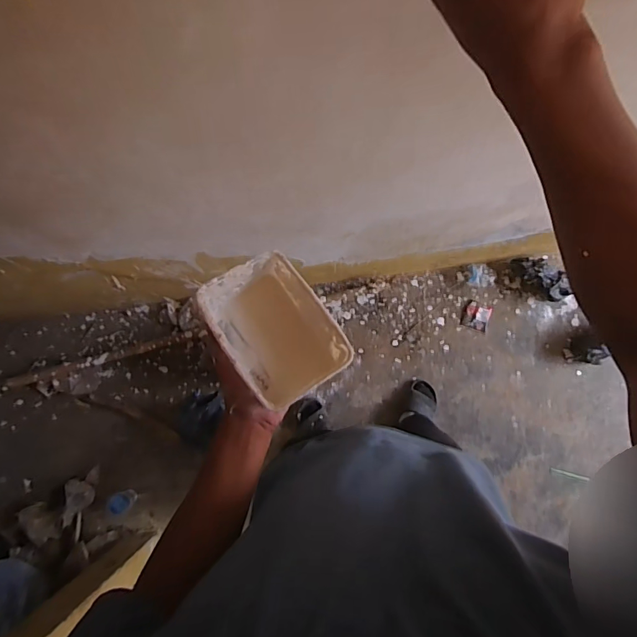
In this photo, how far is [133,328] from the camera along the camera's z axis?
4.563 feet

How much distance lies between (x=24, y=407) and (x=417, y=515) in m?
1.402

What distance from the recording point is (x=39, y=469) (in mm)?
1327

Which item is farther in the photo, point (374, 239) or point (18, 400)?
point (18, 400)

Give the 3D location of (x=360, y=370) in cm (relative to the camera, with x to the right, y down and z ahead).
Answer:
(14.0, 17.1, 142.6)

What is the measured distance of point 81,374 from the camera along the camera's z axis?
4.417 ft

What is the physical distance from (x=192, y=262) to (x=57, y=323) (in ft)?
2.262

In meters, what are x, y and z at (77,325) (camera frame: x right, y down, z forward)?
(-0.768, 0.024, 1.379)

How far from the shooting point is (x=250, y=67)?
44.5cm

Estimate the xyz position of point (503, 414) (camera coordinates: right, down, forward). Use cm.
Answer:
(60.2, 31.1, 140.8)

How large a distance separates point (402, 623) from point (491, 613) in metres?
0.047

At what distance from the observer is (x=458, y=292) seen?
1453 mm

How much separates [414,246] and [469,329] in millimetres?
439

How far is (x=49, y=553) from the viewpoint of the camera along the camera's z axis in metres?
1.211

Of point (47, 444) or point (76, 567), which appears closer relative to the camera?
point (76, 567)

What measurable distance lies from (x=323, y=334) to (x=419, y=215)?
500 millimetres

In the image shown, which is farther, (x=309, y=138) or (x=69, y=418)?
(x=69, y=418)

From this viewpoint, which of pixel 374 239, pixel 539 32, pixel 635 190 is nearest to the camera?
pixel 539 32

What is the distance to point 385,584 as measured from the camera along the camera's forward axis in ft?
0.871

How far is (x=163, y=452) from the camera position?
1379 millimetres

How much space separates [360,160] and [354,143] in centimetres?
5.0

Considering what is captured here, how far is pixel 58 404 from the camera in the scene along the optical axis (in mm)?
1343

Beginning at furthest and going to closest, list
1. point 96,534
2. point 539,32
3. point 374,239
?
1. point 96,534
2. point 374,239
3. point 539,32
